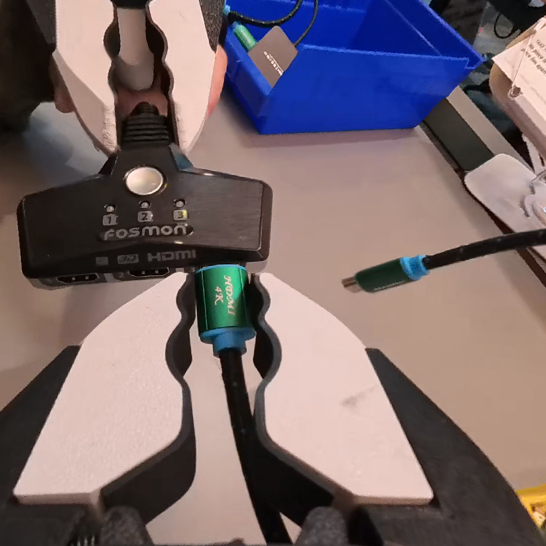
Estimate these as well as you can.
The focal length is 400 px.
| real distance the green HDMI plug seen at (221, 305) to the black HDMI switch seen at (145, 228) | 0.04 meters |
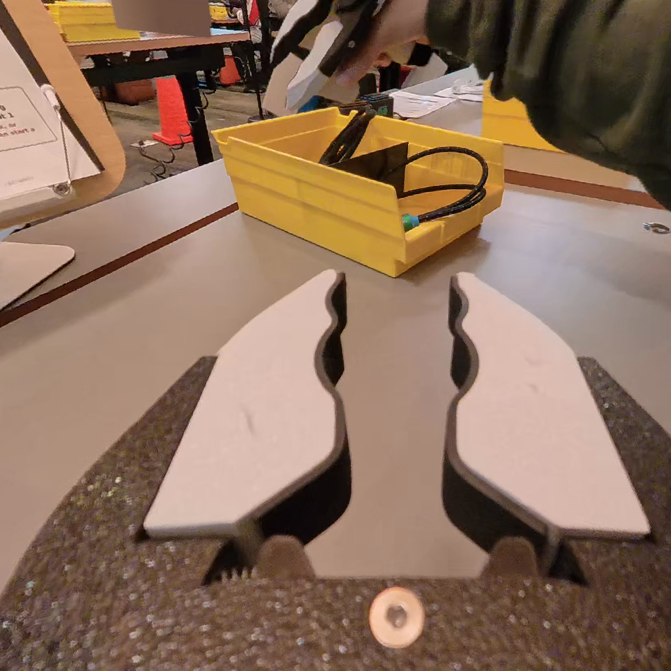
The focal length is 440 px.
| real distance the desk seen at (587, 301) to the surface at (611, 207) | 0.28 meters |
